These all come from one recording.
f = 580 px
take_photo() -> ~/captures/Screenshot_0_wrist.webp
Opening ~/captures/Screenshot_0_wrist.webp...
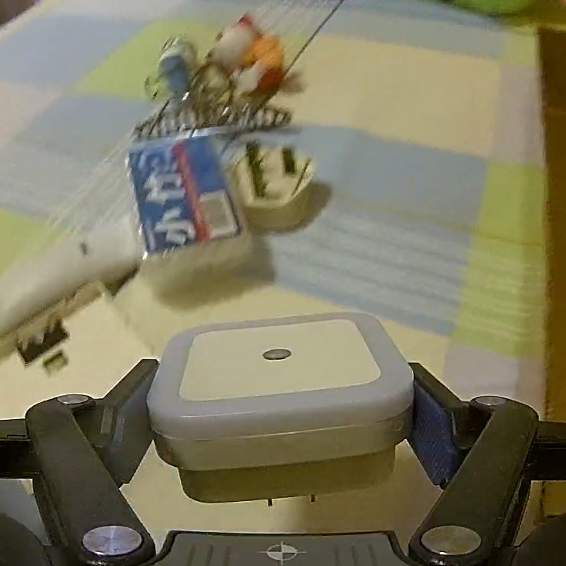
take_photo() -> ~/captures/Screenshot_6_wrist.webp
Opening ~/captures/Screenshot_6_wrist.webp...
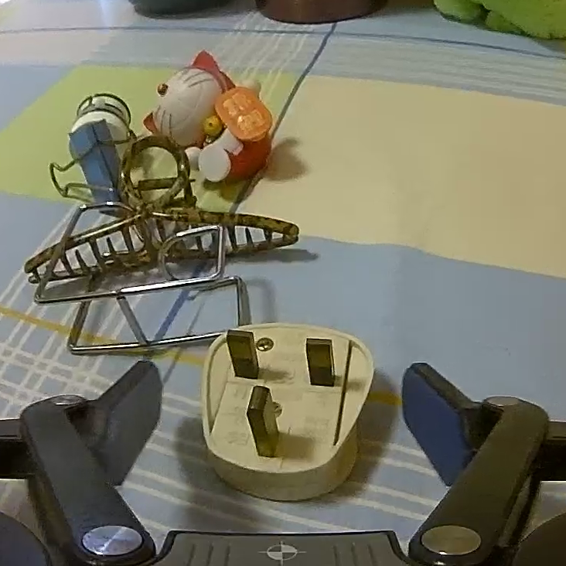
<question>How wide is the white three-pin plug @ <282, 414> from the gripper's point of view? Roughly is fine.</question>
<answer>approximately 2 inches</answer>
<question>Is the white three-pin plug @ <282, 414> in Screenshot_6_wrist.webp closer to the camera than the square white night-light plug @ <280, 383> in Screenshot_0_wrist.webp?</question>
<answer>no</answer>
